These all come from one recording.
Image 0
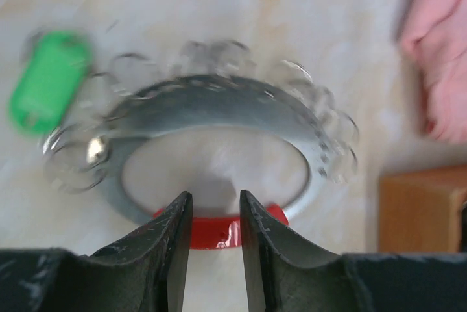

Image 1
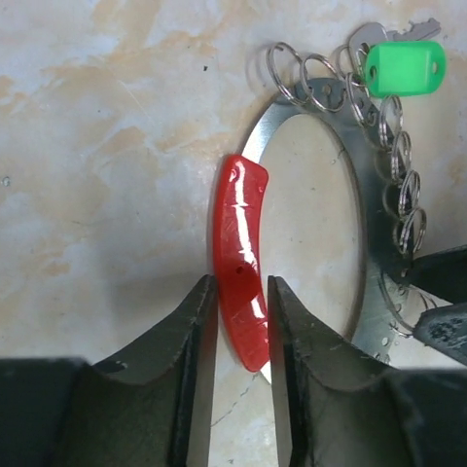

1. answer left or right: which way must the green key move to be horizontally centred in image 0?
Right
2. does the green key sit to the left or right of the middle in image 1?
Right
